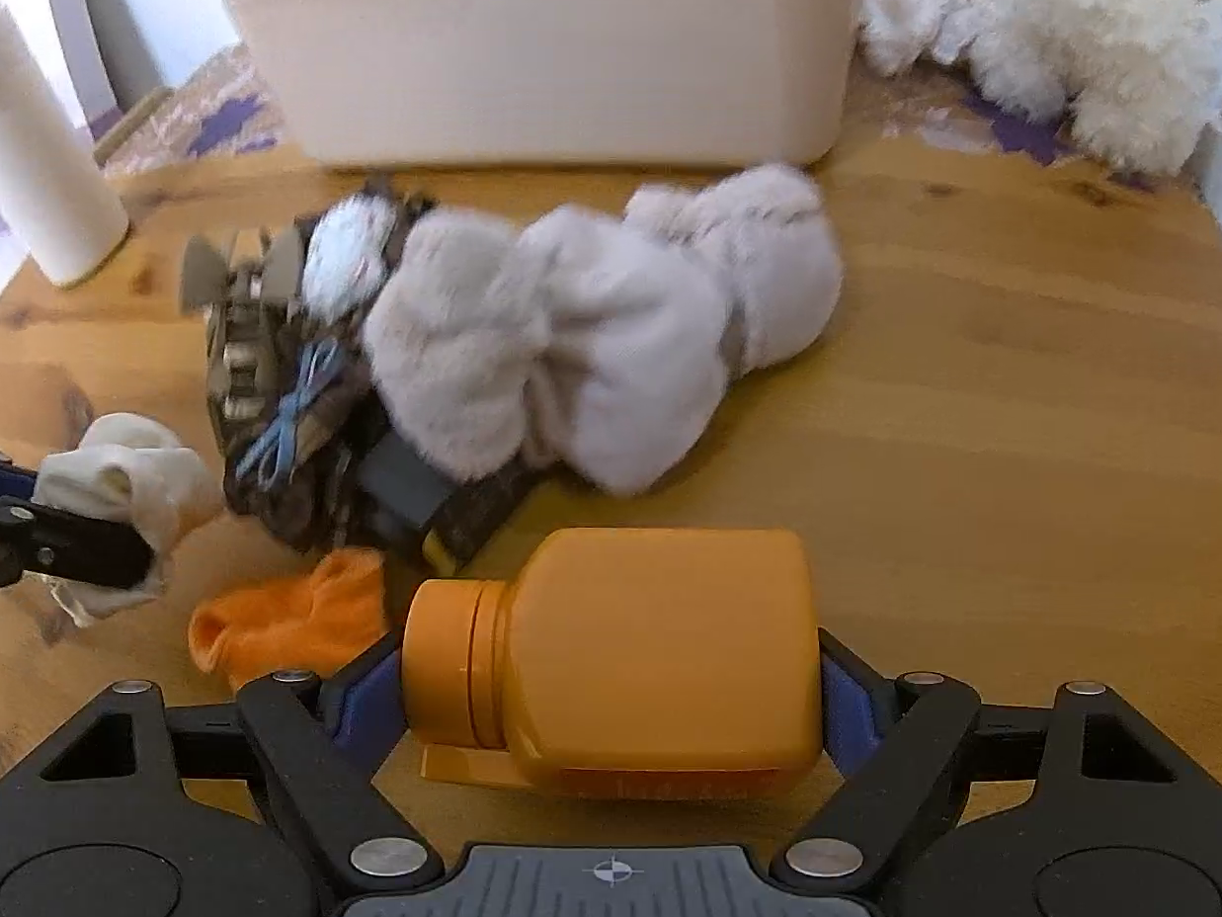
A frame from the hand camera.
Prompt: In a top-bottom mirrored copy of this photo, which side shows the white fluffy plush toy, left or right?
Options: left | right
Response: right

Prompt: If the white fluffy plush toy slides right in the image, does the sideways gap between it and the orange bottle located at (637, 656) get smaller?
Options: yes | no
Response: no

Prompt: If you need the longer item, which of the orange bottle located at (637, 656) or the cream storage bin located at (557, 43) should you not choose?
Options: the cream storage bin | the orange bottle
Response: the orange bottle

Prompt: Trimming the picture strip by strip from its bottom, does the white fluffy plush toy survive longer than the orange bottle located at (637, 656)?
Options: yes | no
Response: yes

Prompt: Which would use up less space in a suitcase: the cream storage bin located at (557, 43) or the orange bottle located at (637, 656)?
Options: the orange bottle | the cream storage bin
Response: the orange bottle

